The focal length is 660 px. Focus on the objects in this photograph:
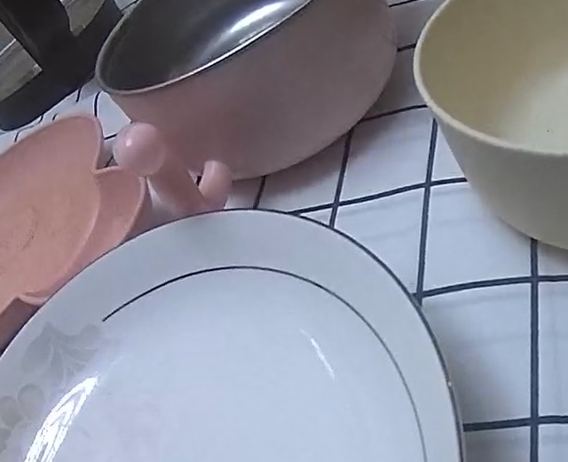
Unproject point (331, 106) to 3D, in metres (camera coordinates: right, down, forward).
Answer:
(0.017, -0.048, 0.252)

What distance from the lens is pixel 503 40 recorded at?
221 mm

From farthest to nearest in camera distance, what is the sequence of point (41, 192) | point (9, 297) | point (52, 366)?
point (41, 192) → point (9, 297) → point (52, 366)

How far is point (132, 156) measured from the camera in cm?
21.1

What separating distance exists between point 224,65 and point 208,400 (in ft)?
0.365

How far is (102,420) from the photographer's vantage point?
0.236m

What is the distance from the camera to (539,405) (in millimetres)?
170

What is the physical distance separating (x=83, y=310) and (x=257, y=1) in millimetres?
168

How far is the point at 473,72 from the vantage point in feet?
0.708

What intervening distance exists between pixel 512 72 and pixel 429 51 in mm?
44

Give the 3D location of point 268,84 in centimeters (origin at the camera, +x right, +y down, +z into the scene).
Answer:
(-0.7, -5.2, 23.4)

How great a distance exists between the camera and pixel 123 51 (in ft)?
0.969

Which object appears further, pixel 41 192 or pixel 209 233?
pixel 41 192

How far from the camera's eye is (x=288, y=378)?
18.9 cm

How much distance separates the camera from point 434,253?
221 mm

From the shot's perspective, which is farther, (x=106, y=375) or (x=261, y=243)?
(x=106, y=375)

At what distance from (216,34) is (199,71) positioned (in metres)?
0.105

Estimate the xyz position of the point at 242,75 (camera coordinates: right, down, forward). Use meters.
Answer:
(-0.016, -0.054, 0.229)

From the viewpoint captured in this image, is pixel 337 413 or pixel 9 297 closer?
pixel 337 413

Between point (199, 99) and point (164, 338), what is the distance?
0.086m

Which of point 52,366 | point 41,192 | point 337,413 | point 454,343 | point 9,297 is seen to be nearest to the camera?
point 337,413

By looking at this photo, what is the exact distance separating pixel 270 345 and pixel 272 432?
2.8 centimetres

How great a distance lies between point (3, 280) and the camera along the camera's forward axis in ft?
1.164
